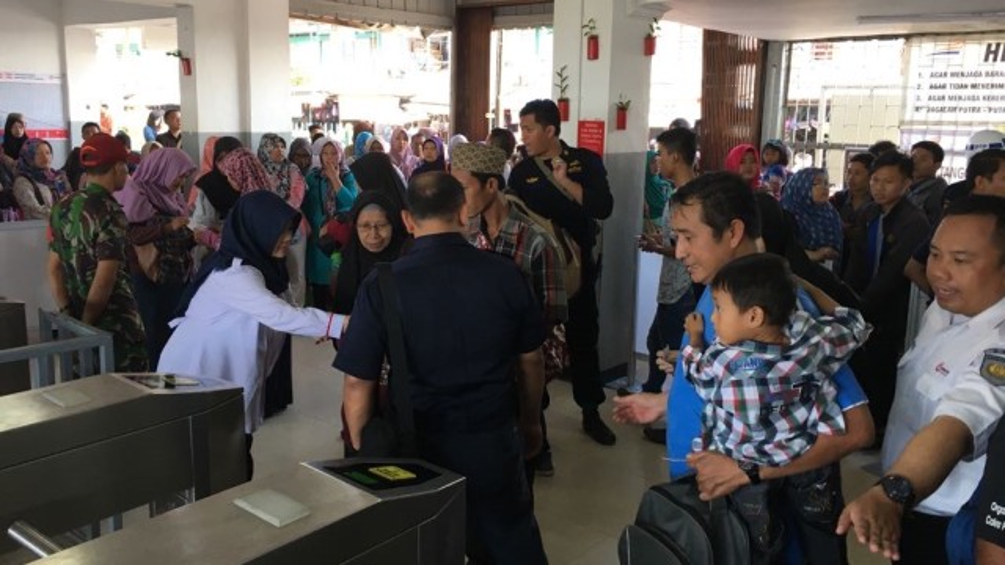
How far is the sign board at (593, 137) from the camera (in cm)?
480.9
